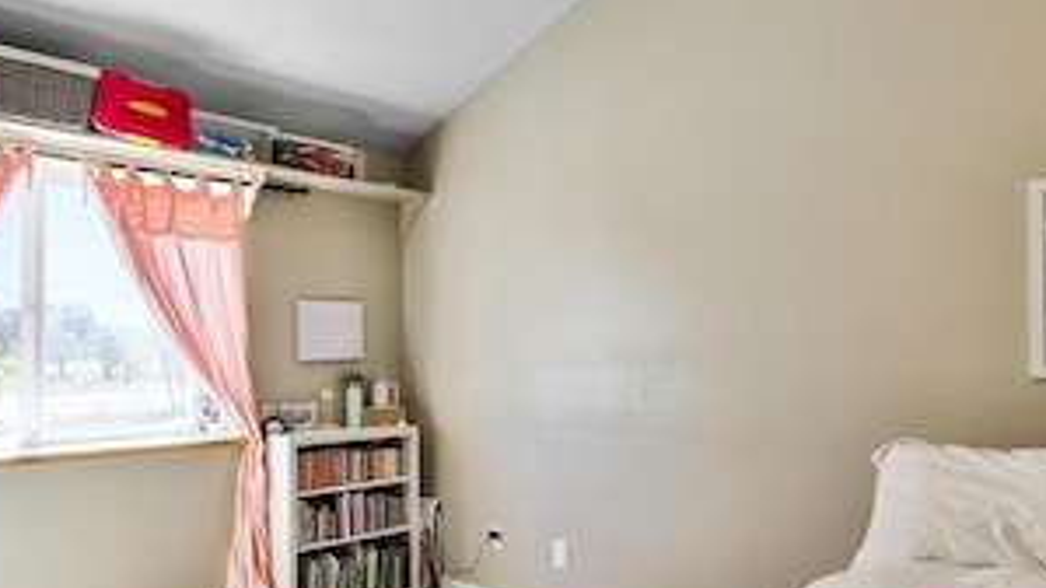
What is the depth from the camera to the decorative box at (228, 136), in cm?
346.1
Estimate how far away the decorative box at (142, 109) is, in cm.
309.6
